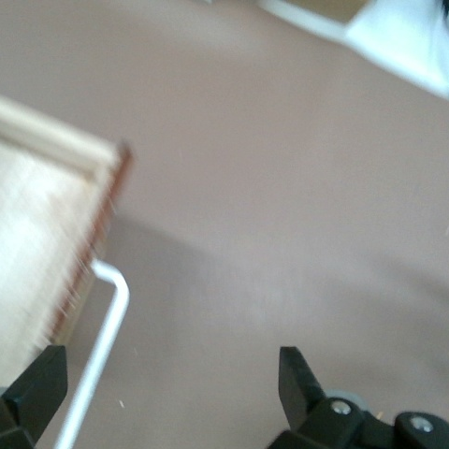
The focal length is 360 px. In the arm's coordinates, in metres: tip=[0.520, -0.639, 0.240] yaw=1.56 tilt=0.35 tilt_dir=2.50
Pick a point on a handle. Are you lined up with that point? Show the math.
Handle: pixel (102, 350)
Where the gripper would land: (140, 327)
Offset right in the image: about -0.041 m
Offset up in the image: about -0.022 m
Image right, in the arm's axes = (cos(yaw), sin(yaw)) = (cos(1.56), sin(1.56)) = (0.011, 1.000)
Image up, in the arm's axes = (-sin(yaw), cos(yaw)) = (-1.000, 0.011)
Move = offset right * image right + offset up * image up = -0.041 * (0.011, 1.000) + (-0.022) * (-1.000, 0.011) = (0.022, -0.041) m
Target = tip + move = (0.520, -0.639) + (0.022, -0.041) = (0.542, -0.680) m
Distance to move = sqrt(0.022^2 + (-0.041)^2) = 0.047 m
Lined up (within 0.02 m)? 0.047 >= 0.02, so no
